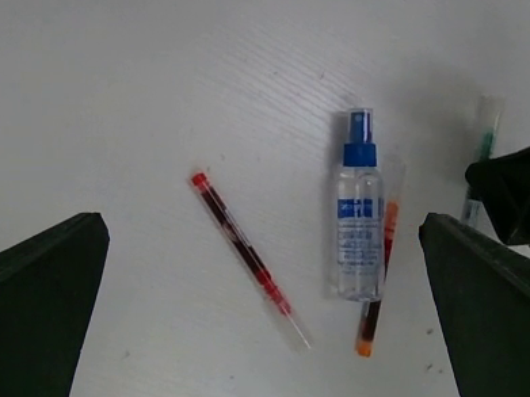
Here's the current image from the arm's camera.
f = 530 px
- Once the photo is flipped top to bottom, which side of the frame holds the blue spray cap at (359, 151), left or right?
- Right
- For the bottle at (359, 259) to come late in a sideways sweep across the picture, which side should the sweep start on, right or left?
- Left
